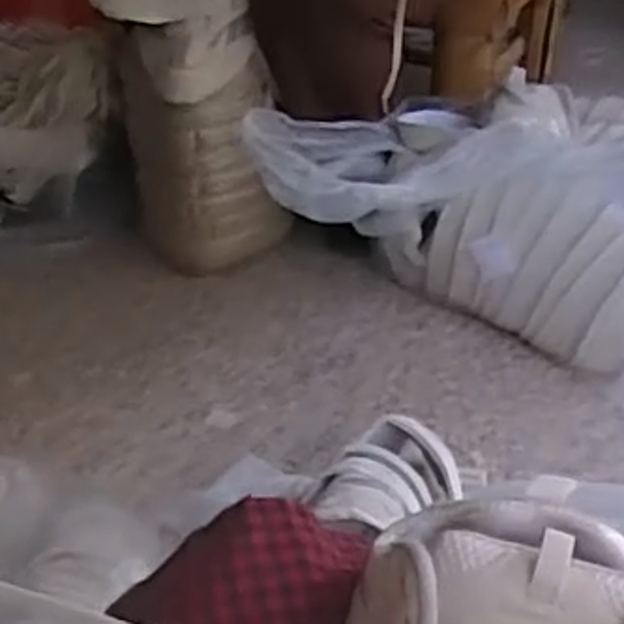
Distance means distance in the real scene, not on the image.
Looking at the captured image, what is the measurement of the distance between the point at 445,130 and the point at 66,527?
71.0 centimetres

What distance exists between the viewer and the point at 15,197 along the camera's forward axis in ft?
4.36

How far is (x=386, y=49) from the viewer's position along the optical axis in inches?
48.20

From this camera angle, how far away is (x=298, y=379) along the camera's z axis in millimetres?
1220

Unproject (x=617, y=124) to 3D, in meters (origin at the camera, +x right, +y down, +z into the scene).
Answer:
(0.396, -0.244, 1.396)

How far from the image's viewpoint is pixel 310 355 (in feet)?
4.12

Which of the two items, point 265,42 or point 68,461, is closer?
point 68,461

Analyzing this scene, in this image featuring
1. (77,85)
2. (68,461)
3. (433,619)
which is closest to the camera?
(433,619)

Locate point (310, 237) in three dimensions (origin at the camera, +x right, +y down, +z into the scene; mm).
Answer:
(-3, -103, 1448)

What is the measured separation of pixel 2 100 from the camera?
4.677 feet

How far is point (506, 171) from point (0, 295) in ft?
2.13

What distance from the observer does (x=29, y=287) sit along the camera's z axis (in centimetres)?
133.3

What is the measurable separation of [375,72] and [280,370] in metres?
0.37

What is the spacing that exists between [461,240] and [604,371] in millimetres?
218

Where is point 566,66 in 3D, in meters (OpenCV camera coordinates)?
(0.452, -0.437, 1.903)

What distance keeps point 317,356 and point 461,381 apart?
169 mm

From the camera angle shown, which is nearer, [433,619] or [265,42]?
[433,619]

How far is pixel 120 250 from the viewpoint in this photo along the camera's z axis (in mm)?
1345

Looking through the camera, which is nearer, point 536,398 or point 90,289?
point 536,398

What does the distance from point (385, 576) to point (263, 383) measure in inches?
32.48

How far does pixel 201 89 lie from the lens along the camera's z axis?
47.48 inches

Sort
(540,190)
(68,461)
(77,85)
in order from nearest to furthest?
(68,461)
(540,190)
(77,85)

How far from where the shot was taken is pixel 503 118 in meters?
1.25
